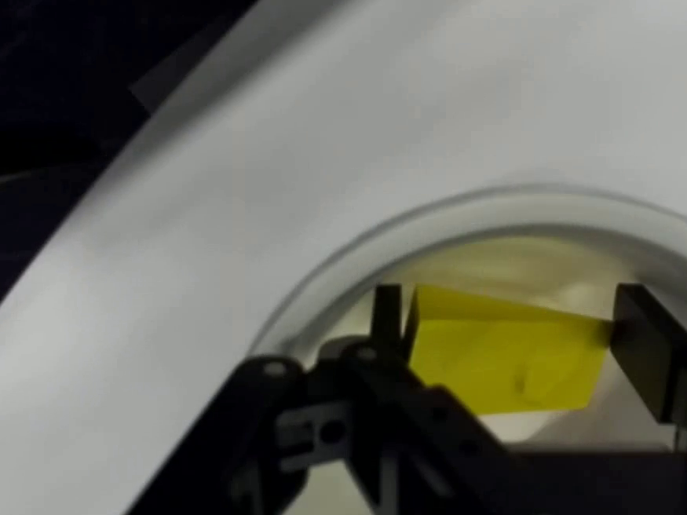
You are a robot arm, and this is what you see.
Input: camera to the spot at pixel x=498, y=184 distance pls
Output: 7.1 in
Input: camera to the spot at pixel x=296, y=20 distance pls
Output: 6.3 in
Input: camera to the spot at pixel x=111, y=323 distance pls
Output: 7.6 in
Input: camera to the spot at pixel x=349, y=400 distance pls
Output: 4.6 in
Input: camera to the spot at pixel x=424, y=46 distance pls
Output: 6.7 in
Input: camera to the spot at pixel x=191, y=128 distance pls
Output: 6.8 in
